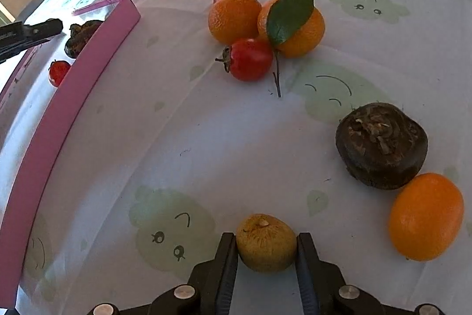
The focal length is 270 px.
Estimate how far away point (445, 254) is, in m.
0.11
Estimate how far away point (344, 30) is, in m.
0.17
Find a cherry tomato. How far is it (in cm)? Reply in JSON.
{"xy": [60, 67], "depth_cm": 18.5}
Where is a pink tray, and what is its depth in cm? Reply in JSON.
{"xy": [72, 92], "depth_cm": 16.9}
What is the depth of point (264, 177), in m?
0.14
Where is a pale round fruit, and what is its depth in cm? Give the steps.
Position in the image: (265, 239)
Edge pixels: (236, 243), (296, 243)
Apparent span = 296 - 236 = 60 px
True span ~ 2.5 cm
Depth = focal length * true span / apparent span = 270 * 2.5 / 60 = 11.2 cm
